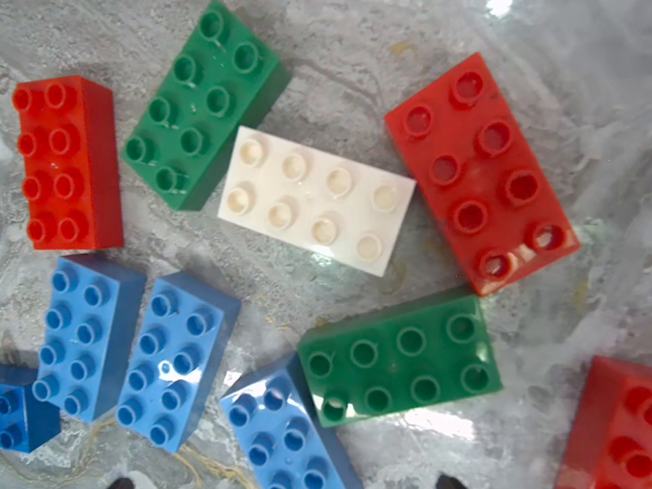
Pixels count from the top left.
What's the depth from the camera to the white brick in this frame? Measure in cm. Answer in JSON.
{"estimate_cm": 13.1}
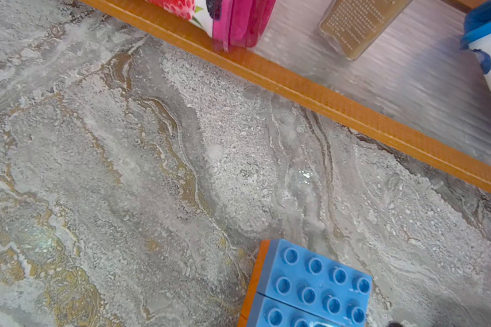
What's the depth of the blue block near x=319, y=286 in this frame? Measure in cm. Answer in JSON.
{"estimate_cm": 17.5}
